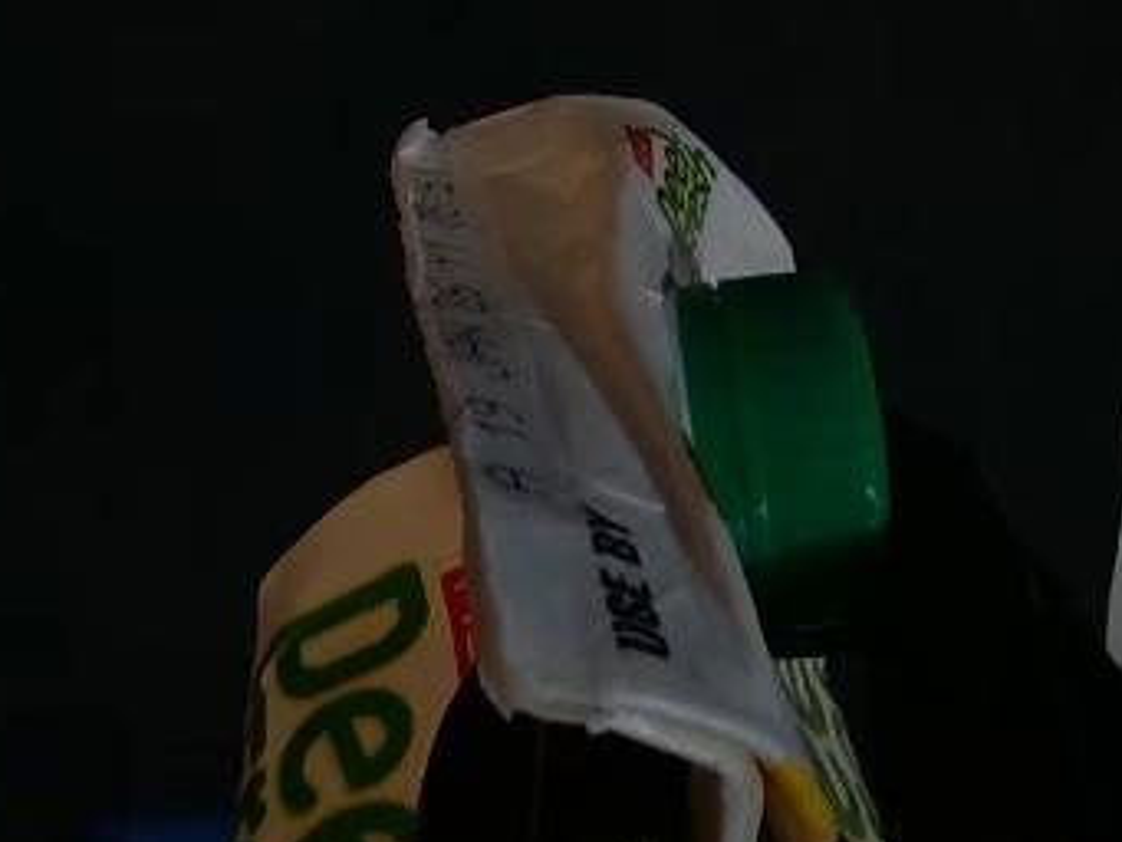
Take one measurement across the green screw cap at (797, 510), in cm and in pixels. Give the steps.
Physical span ~ 2.6 cm
Edge pixels: (769, 279), (814, 644)
Span in pixels = sqrt((814 - 769)**2 + (644 - 279)**2) = 368 px
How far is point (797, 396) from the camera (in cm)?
8.6
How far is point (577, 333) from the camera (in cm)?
8.8
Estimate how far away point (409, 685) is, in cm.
11.5
